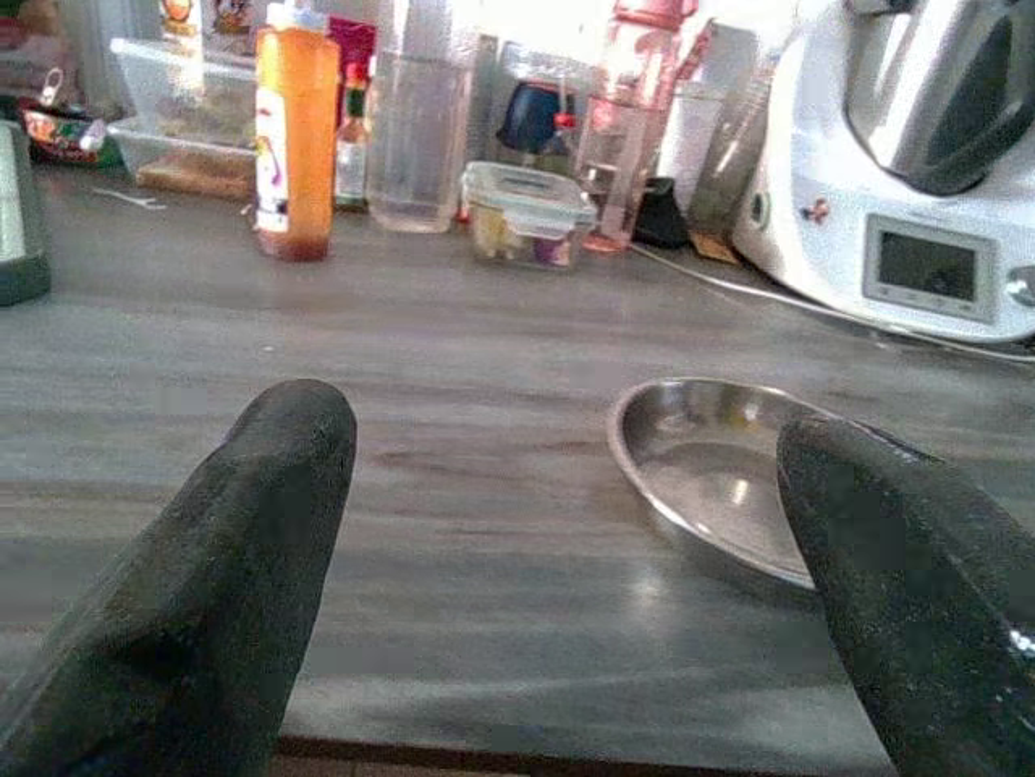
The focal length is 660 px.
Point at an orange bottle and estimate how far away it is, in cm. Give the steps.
Pixel: (296, 140)
Edges: (255, 129), (335, 131)
Span in pixels = √((335 - 255)² + (131 - 129)²) = 80 px
Actual span ≈ 5.1 cm
Depth = focal length · actual span / span in pixels = 660 · 5.1 / 80 = 42.1 cm
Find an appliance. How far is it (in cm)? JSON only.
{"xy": [906, 162], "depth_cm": 59.5}
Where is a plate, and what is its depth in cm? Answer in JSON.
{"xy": [718, 476], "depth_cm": 30.9}
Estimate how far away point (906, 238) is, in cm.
58.4
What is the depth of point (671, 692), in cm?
20.6
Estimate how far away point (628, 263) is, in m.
0.63
